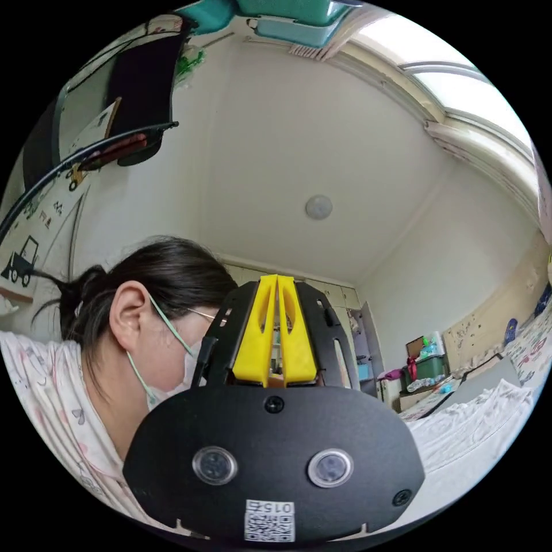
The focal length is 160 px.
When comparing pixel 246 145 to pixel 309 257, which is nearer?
pixel 246 145

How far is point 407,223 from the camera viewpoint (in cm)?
277.8

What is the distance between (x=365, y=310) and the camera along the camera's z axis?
12.161 feet

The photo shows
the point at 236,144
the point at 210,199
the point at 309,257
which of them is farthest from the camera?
the point at 309,257

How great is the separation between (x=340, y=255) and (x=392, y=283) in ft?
4.488

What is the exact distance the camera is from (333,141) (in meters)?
1.783

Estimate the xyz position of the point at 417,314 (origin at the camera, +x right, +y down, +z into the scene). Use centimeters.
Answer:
(260.3, 63.9, 231.2)

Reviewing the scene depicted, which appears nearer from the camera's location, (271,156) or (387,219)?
(271,156)

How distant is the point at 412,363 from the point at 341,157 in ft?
10.929

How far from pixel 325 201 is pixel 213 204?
6.314 ft

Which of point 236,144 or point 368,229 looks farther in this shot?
point 368,229

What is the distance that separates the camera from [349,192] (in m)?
2.422

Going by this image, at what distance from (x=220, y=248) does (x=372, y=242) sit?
10.935 ft

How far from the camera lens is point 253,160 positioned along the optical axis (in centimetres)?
200.6

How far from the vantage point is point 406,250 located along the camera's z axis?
2813 millimetres

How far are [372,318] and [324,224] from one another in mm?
2401

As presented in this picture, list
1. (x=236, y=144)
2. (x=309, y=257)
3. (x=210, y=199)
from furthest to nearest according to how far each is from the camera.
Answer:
(x=309, y=257)
(x=210, y=199)
(x=236, y=144)

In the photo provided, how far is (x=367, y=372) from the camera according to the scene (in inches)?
115.28

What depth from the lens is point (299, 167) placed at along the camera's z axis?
211.4 centimetres

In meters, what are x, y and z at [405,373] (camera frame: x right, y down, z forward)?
(2.075, 1.493, 1.867)

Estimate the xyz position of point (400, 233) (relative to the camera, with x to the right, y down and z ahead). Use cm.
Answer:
(280.3, -104.6, 297.6)

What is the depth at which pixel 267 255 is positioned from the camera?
3506mm

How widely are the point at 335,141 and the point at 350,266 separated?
9.341 feet
